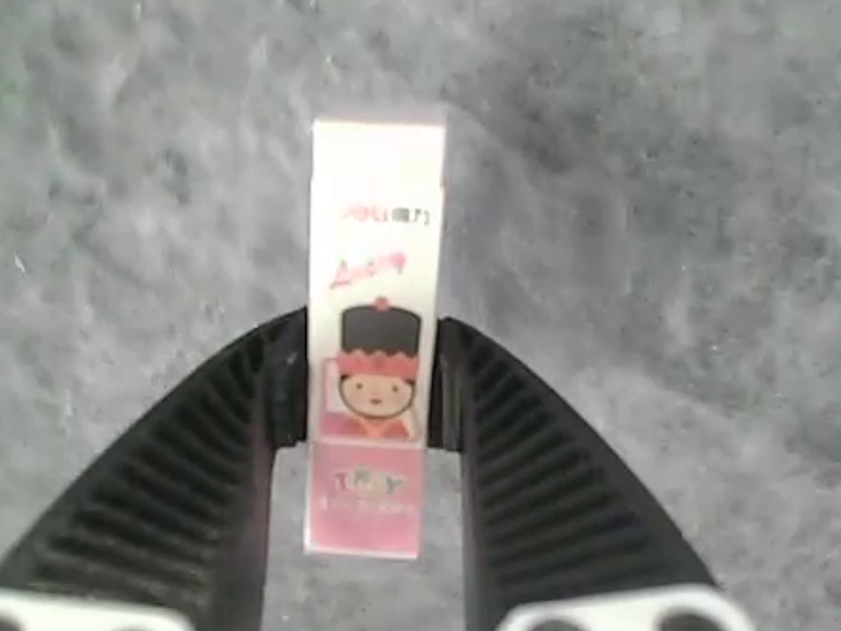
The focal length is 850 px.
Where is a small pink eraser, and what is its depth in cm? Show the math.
Position in the image: (377, 169)
Opposite edges: (309, 337), (432, 340)
Size in the image = sqrt((432 - 309)^2 + (340 - 337)^2) = 123 px
Actual size: about 1.7 cm
Depth = focal length * actual size / size in the image = 850 * 1.7 / 123 = 11.7 cm
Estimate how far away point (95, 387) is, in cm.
17.7
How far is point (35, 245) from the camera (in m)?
0.169
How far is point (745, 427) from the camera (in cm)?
18.0
